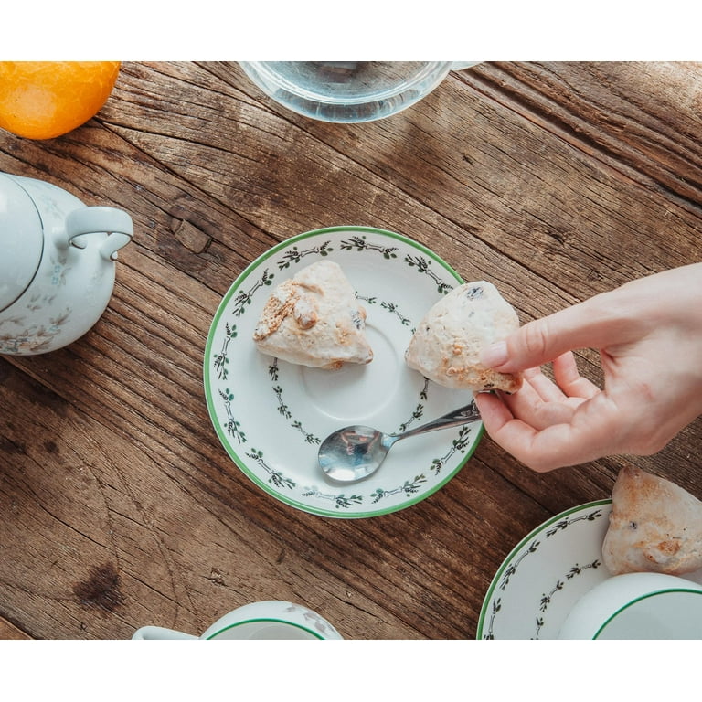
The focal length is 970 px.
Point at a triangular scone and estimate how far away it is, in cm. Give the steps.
Location: (314, 320)
Edge pixels: (262, 312), (365, 328)
Apparent span = sqrt((365 - 262)^2 + (328 - 312)^2) = 104 px
Actual span ≈ 5.3 cm
Distance from the camera = focal length * actual span / apparent span = 970 * 5.3 / 104 = 49.4 cm
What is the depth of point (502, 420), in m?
0.49
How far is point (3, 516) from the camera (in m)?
0.53
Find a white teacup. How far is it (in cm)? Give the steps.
Location: (256, 625)
Edge pixels: (132, 636), (327, 622)
Apparent span = sqrt((327 - 132)^2 + (636 - 622)^2) = 196 px
Actual span ≈ 9.4 cm
Distance from the camera = focal length * actual span / apparent span = 970 * 9.4 / 196 = 46.5 cm
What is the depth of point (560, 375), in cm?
51.6
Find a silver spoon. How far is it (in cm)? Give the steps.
Location: (375, 444)
Edge pixels: (320, 464), (477, 409)
Apparent span = sqrt((477 - 320)^2 + (464 - 409)^2) = 166 px
Actual span ≈ 8.8 cm
Distance from the camera = focal length * actual span / apparent span = 970 * 8.8 / 166 = 51.4 cm
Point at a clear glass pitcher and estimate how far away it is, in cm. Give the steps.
Location: (349, 85)
Edge pixels: (258, 85), (477, 61)
Apparent span = sqrt((477 - 258)^2 + (85 - 61)^2) = 220 px
Actual span ≈ 11.9 cm
Distance from the camera = focal length * actual span / apparent span = 970 * 11.9 / 220 = 52.5 cm
